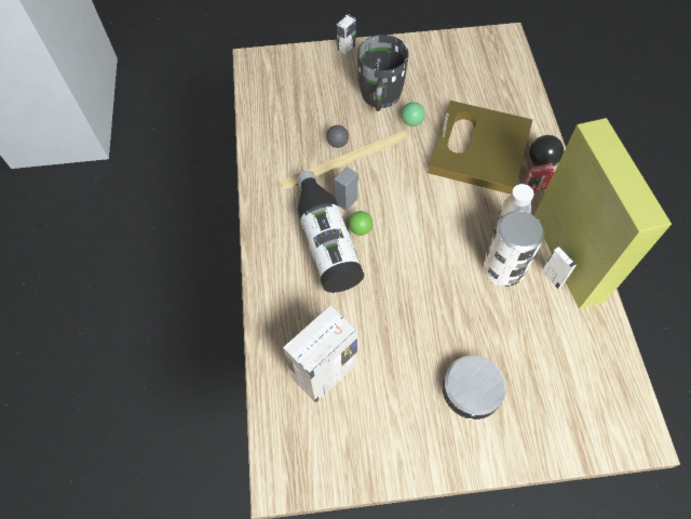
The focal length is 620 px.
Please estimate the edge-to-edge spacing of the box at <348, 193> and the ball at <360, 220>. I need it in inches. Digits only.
0.9
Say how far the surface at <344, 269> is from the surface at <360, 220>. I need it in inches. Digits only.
4.3
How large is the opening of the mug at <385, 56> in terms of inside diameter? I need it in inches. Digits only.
3.3
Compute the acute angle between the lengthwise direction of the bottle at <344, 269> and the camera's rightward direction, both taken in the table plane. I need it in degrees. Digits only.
72
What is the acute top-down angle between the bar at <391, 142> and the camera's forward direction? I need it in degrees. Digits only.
65
